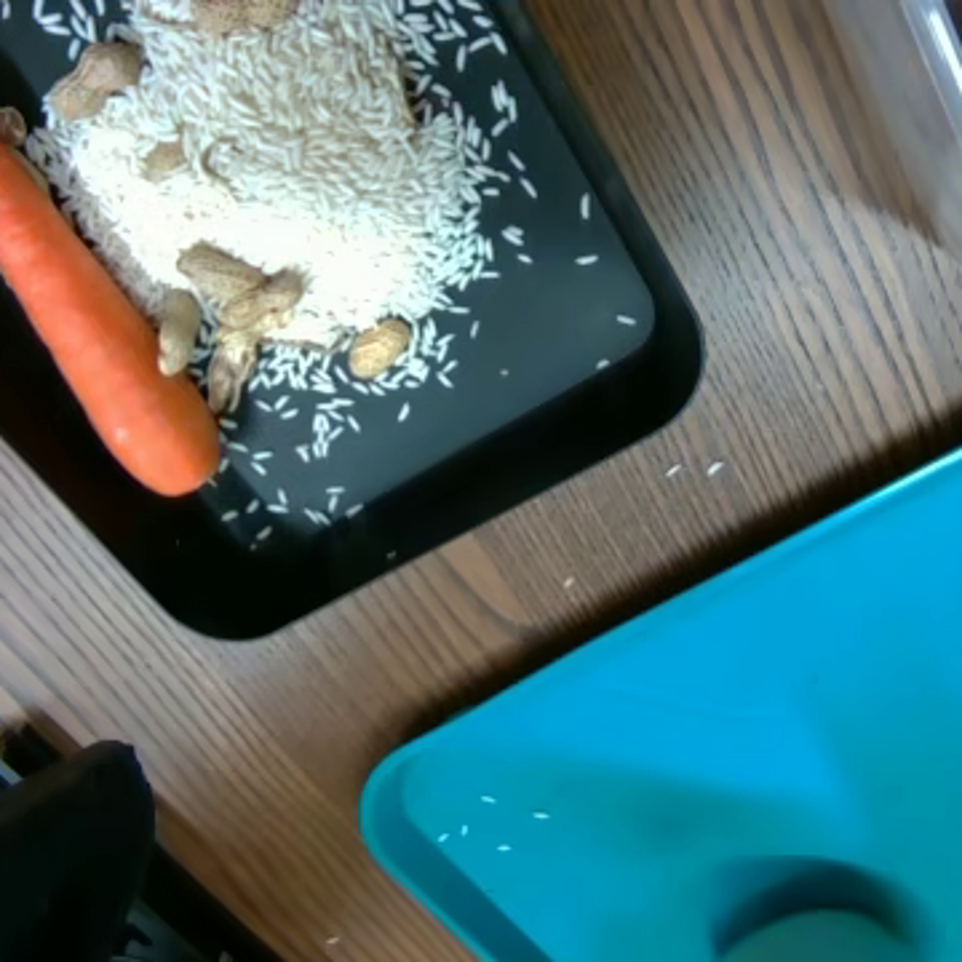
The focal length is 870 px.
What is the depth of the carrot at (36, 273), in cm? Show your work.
True size ≈ 2.3 cm
Edge pixels: (12, 291), (82, 242)
Apparent size = √((82 - 12)² + (291 - 242)²) = 85 px
Depth = focal length · true size / apparent size = 870 · 2.3 / 85 = 23.5 cm
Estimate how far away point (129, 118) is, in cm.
23.6
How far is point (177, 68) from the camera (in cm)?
23.0
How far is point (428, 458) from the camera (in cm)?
28.8
